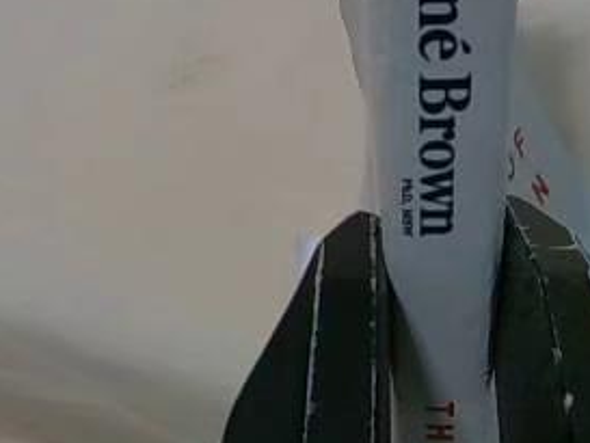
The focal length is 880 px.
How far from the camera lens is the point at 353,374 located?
0.08 metres

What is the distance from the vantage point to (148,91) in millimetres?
426

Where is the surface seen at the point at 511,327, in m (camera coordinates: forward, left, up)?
(0.088, -0.021, -0.010)

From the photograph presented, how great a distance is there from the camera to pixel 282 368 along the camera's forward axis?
0.08 m

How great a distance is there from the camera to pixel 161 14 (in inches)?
17.94

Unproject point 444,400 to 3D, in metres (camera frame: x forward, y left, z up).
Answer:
(0.098, -0.016, -0.019)

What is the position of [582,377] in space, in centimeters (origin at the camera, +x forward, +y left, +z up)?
(7.3, -2.4, -1.3)

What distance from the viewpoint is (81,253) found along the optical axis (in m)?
0.39

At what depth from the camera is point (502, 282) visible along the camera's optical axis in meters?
0.09

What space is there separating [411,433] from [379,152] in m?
0.04

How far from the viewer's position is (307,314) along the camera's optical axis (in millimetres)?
84

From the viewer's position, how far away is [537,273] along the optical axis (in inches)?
3.27

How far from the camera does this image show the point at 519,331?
0.09 meters
